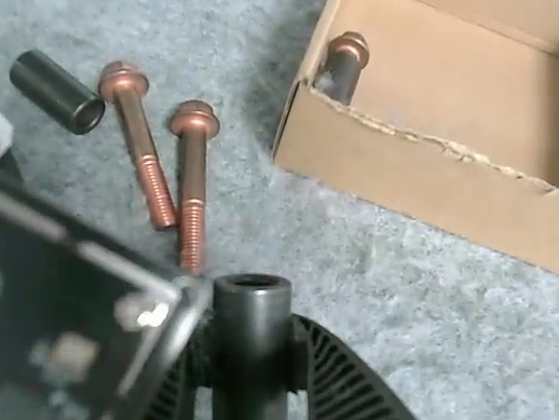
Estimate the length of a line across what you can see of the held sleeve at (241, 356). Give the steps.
Actual span ≈ 2.0 cm
Edge pixels: (209, 361), (294, 348)
Span in pixels = √((294 - 209)² + (361 - 348)²) = 86 px
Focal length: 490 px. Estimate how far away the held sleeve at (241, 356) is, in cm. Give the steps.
Distance = focal length · actual span / span in pixels = 490 · 2.0 / 86 = 11.4 cm
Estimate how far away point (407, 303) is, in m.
0.190
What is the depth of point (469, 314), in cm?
19.3
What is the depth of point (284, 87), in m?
0.231
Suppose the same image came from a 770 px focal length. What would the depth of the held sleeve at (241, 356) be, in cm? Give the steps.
Distance = focal length · actual span / span in pixels = 770 · 2.0 / 86 = 17.9 cm
